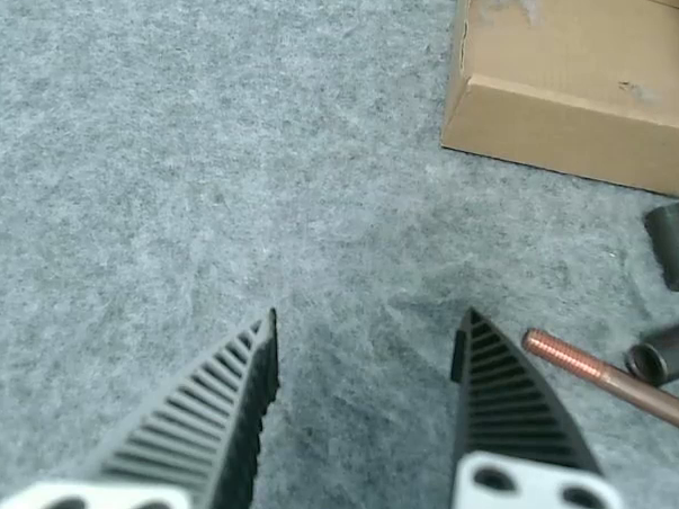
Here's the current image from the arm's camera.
Please report the distance between the lens and the spot at (109, 451).
0.082 meters.
How far from the camera would you say the spot at (293, 128) is?
0.210 meters.
Work out how far the spot at (248, 152) is from the camera's viewpoint.
0.205 meters.
How far away from the viewer does the spot at (412, 164) sit?
0.206 meters.
What's the camera depth reading for the spot at (301, 145)?
0.207 meters.
Please give distance of the spot at (617, 162) from the spot at (109, 451).
0.211 meters.
